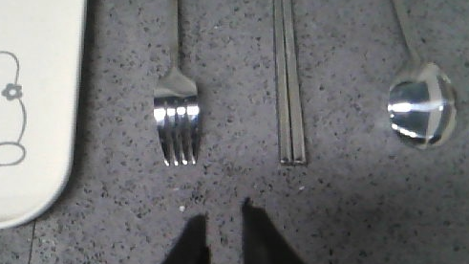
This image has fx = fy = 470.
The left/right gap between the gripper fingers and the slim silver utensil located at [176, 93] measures 27 mm to the left.
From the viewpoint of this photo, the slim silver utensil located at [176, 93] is 259 mm away.
